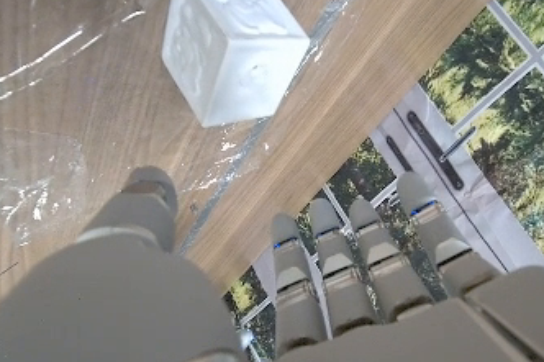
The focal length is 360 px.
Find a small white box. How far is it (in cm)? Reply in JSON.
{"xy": [235, 36], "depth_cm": 17.5}
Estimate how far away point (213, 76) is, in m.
0.189
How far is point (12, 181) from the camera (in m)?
0.226
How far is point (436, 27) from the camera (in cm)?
40.6
